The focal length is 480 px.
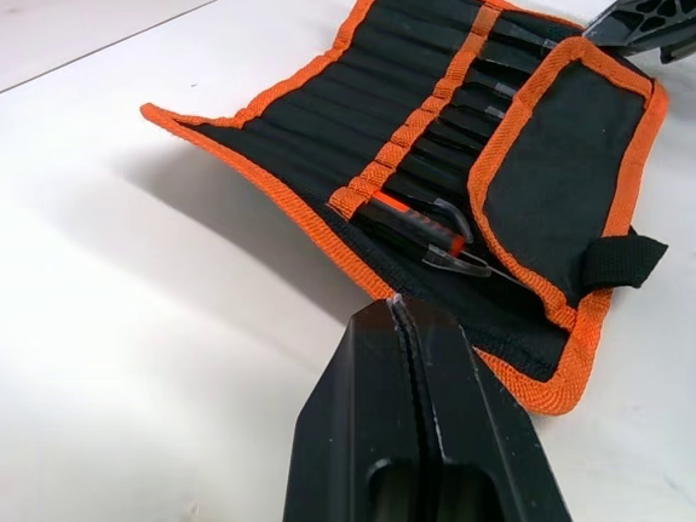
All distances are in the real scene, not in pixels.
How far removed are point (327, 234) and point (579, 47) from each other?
0.17 metres

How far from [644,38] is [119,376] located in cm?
27.8

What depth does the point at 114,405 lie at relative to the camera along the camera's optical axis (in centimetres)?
13.5

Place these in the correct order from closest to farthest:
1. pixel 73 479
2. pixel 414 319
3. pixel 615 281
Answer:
1. pixel 414 319
2. pixel 73 479
3. pixel 615 281

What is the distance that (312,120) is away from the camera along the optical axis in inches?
8.33

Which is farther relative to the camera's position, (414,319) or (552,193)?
(552,193)

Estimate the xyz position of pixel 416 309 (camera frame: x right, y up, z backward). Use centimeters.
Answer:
(1.2, -0.8, -8.2)

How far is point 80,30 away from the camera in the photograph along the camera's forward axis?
10.98 inches

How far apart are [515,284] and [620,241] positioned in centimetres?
4.3

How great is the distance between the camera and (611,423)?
0.461 feet

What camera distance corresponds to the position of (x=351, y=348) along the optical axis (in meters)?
0.07

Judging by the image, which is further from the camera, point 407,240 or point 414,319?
point 407,240

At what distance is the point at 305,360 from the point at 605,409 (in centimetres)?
9.4

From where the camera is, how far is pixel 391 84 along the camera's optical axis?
0.772 ft

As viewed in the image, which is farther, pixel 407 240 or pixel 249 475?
pixel 407 240

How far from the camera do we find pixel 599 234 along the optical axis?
182mm

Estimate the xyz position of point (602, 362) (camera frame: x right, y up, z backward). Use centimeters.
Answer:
(8.3, -3.3, -15.4)

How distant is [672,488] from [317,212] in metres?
0.13

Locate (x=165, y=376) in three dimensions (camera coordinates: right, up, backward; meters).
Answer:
(-0.055, -0.034, -0.142)

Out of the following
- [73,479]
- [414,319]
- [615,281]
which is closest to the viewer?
[414,319]

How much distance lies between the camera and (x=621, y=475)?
13.1 centimetres

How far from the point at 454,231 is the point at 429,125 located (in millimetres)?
67

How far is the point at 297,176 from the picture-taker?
0.18 metres
